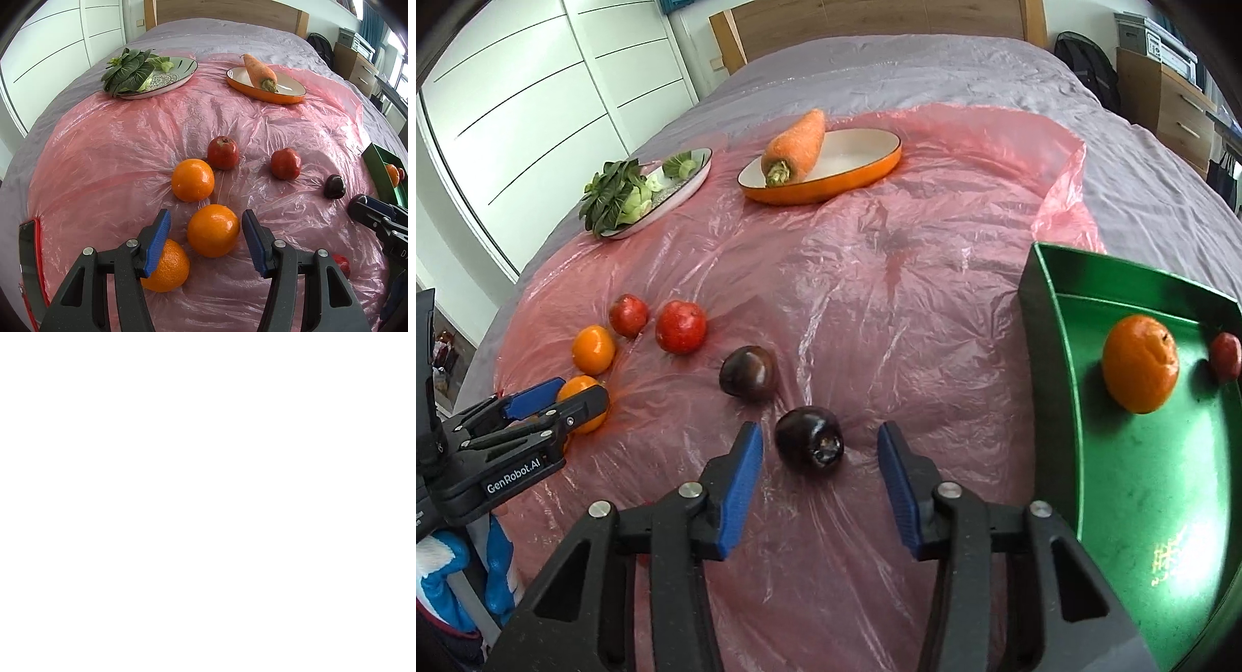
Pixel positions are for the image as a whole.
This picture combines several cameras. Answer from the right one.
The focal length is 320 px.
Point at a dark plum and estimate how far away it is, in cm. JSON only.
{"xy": [810, 438], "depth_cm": 11.4}
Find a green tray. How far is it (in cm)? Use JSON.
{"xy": [1042, 331], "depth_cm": 11.1}
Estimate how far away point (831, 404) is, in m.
0.134
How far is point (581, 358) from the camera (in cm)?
18.9
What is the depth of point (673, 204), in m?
0.318
